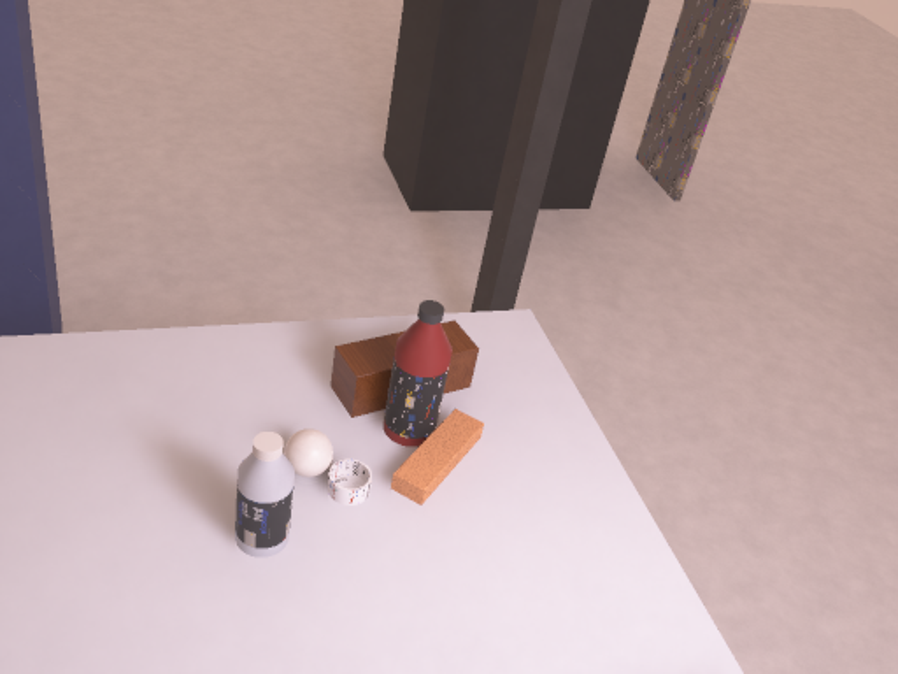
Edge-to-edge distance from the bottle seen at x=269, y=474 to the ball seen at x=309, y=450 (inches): 2.2
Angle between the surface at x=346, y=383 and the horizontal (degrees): 90
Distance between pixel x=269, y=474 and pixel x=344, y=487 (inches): 6.8
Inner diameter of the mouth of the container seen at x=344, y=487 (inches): 1.8
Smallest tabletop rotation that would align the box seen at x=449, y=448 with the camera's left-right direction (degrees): 60
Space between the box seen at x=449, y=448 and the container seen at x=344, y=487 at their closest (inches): 1.0
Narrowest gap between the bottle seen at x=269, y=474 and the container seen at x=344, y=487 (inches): 2.7
